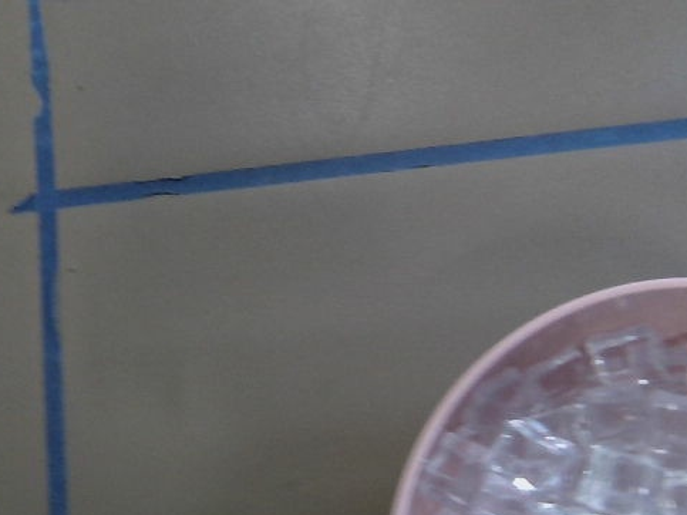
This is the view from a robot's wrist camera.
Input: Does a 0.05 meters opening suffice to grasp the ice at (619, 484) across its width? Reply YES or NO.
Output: YES
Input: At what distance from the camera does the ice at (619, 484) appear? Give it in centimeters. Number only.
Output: 25.6
